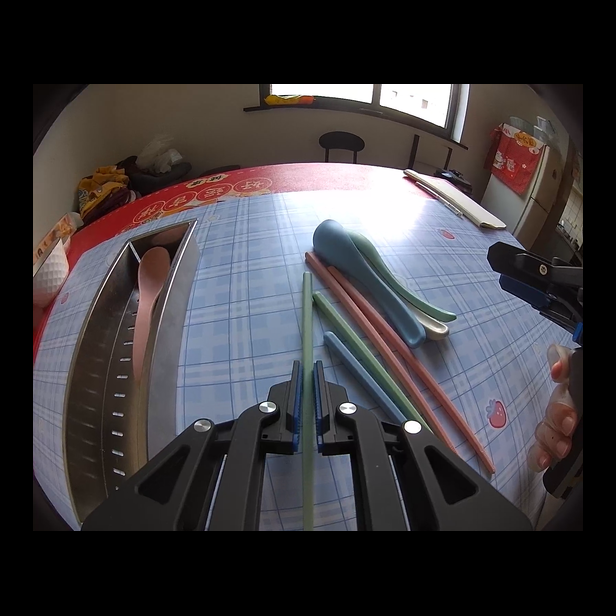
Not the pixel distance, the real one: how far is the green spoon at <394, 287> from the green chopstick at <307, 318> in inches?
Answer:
3.1 in
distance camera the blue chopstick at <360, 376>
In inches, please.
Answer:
4.9 in
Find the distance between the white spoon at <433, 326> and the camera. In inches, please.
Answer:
5.4 in
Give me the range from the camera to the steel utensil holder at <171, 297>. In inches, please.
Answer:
4.8 in
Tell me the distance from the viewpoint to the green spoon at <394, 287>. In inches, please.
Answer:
6.5 in
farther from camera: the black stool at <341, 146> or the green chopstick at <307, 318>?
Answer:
The black stool
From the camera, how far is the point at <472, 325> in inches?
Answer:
6.1 in
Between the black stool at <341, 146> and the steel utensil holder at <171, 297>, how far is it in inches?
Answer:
46.9 in
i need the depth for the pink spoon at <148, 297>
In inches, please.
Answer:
5.8 in
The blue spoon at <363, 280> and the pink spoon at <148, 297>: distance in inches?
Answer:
7.3 in
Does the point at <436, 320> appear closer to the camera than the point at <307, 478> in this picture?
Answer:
No
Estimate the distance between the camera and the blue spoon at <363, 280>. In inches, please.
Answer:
6.6 in
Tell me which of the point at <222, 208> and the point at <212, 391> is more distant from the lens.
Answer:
The point at <222, 208>
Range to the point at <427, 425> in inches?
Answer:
4.2 in
